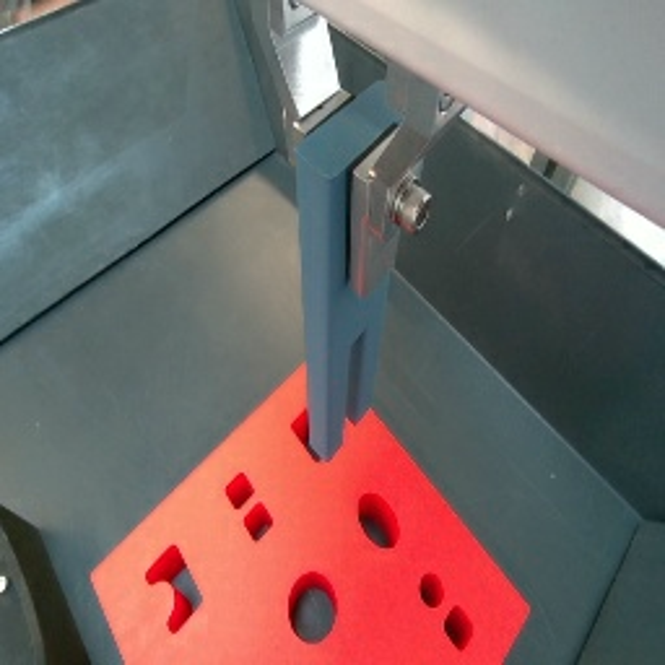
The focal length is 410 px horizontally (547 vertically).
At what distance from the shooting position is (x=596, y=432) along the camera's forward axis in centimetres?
37.8

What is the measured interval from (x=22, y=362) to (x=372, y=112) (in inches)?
18.17

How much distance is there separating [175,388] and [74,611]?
0.542 ft

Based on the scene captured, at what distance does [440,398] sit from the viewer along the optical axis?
0.421m

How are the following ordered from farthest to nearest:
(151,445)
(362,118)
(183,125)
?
(183,125), (151,445), (362,118)

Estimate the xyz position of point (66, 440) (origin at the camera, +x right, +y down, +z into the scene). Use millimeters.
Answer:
(-253, 79, 392)

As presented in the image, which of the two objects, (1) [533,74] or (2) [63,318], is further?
(2) [63,318]

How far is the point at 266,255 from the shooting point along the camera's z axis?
50.0 cm

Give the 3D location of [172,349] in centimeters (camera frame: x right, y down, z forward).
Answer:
(-16.6, 1.4, 44.0)

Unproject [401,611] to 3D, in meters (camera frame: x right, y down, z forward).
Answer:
(0.055, 0.152, 0.291)

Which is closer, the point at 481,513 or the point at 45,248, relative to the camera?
the point at 481,513

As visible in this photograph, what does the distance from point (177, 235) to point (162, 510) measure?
283 millimetres

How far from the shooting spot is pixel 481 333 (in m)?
0.435

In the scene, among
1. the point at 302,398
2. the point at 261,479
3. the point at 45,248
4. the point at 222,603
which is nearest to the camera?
the point at 222,603

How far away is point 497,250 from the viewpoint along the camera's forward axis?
0.393 m

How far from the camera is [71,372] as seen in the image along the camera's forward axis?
1.392 feet

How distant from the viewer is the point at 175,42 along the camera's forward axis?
0.461 metres

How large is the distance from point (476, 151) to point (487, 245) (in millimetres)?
68

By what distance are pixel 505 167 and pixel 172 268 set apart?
1.224 feet

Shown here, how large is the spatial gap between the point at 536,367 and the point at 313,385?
304mm

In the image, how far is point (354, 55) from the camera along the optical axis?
42.5 cm

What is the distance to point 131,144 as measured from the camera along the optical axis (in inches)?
18.19

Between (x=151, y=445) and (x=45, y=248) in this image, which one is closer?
(x=151, y=445)
